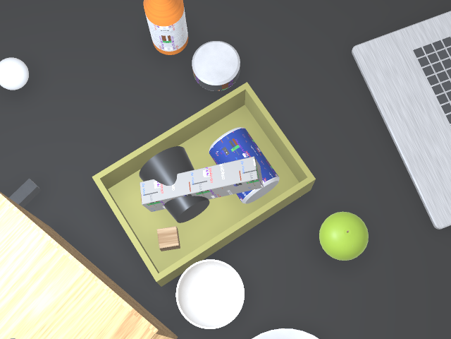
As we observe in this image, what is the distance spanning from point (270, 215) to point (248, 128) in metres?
0.161

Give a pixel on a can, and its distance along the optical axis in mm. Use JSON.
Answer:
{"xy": [215, 66], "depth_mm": 1178}

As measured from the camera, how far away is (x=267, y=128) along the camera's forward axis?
1.139 metres

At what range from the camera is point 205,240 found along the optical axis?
112.9 cm

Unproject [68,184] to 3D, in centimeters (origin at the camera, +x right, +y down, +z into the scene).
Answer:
(-27.2, 2.6, 116.1)

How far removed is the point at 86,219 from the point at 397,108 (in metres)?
0.572

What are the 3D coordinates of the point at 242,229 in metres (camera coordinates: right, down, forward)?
(0.027, 0.097, 1.090)

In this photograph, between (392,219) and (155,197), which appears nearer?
(155,197)

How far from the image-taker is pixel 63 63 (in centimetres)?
122.1

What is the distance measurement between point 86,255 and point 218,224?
22.8 cm

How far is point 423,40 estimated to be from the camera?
121.1 centimetres

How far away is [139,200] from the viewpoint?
114.9 centimetres

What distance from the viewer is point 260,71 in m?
1.212

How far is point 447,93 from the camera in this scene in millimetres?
1183

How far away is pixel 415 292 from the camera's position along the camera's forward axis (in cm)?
110.4

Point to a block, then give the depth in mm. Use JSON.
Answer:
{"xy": [25, 193], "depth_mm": 1129}

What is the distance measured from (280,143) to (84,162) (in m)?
0.344

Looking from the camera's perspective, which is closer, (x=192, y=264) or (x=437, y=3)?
(x=192, y=264)

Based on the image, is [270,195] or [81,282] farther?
[270,195]
